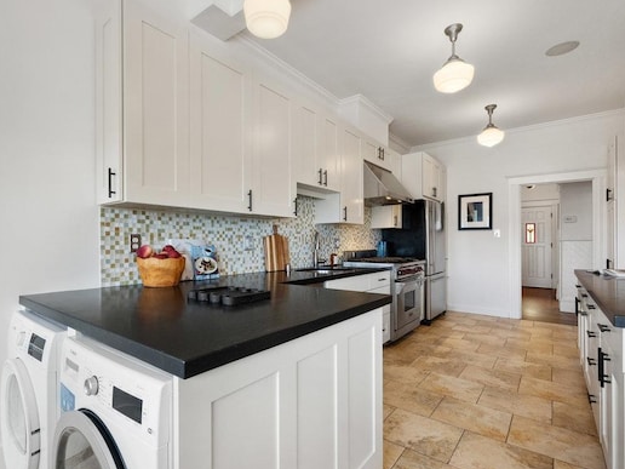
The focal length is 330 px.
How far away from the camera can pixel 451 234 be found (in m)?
5.52

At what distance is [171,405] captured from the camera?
0.68m

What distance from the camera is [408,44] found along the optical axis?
9.21ft

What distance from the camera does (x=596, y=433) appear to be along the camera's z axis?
6.77 feet

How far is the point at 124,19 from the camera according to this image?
1.53 m

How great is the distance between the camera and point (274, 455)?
37.0 inches

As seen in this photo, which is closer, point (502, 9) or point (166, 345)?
point (166, 345)

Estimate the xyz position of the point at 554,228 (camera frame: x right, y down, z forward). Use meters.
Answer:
(5.32, -0.13, 7.82)

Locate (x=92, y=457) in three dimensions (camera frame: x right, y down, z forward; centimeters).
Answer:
(-58, 59, 82)

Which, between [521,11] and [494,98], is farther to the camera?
[494,98]

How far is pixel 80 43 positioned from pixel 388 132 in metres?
3.90

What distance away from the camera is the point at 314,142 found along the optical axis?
2862 mm

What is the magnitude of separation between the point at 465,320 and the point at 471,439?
308 cm

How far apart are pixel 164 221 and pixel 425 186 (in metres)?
3.62

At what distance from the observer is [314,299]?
1434mm

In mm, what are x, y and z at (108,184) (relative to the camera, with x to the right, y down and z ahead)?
(-1030, -249, 1596)

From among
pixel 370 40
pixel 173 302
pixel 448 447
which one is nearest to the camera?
pixel 173 302

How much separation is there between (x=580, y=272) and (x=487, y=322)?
2.24 metres

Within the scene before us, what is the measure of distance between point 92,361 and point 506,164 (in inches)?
222

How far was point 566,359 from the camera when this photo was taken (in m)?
3.31

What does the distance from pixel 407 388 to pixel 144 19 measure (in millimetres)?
2941

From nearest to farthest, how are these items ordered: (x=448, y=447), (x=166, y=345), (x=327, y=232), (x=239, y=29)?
(x=166, y=345) → (x=448, y=447) → (x=239, y=29) → (x=327, y=232)

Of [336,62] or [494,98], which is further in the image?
[494,98]
